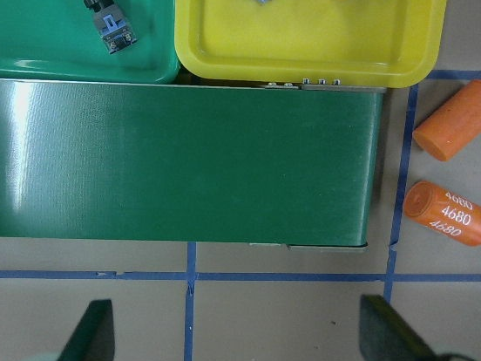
Query: What is the depth gap between the gripper fingertips and the cylinder seen at 431,206, along the approach direction only? Give it in mm.
Result: Around 274 millimeters to go.
Query: Exercise: find the lateral displacement from the fingertips to the cylinder seen at 431,206. Give it in mm.
Result: Around 232 millimeters right.
